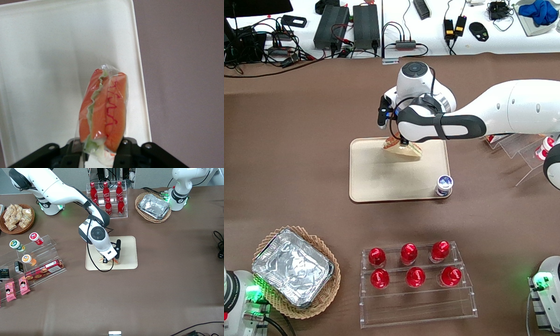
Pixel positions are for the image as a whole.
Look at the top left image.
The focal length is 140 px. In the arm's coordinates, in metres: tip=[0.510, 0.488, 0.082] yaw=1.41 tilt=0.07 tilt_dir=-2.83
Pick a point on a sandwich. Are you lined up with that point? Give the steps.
Sandwich: pixel (103, 108)
Going straight down, the gripper lands at: (105, 130)
Error right in the picture ≈ 0.001 m
Error up in the picture ≈ 0.030 m
Picture right, in the arm's axes = (cos(yaw), sin(yaw)) = (cos(1.41), sin(1.41)) = (0.160, 0.987)
Picture up, in the arm's axes = (-sin(yaw), cos(yaw)) = (-0.987, 0.160)
Move = error right * picture right + error up * picture up = 0.001 * (0.160, 0.987) + 0.030 * (-0.987, 0.160) = (-0.029, 0.006) m
New position = tip + move = (0.510, 0.488) + (-0.029, 0.006) = (0.481, 0.494) m
Distance to move = sqrt((-0.029)^2 + 0.006^2) = 0.030 m
Lined up (within 0.02 m)? 0.030 >= 0.02, so no
